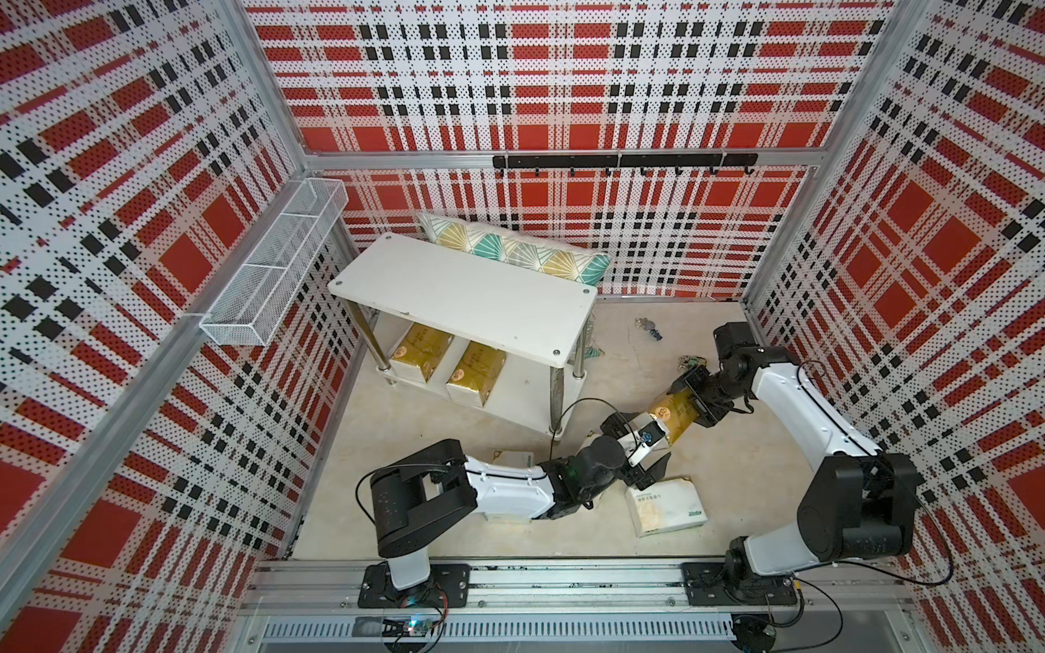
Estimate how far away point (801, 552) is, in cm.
51.7
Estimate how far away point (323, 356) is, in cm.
101.5
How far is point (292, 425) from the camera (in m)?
0.891
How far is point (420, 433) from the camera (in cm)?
95.2
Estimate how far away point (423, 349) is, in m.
0.946
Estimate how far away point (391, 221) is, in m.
1.068
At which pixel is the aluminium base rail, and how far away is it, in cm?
(382, 608), 72.7 cm
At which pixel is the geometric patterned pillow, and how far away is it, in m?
(581, 266), 0.783 m
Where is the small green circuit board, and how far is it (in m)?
(392, 627), 0.733 m
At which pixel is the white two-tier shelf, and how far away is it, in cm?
(509, 340), 69.4 cm
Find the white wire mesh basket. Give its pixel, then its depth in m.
(250, 308), 0.702 m
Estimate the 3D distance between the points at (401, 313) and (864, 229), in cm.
95.7
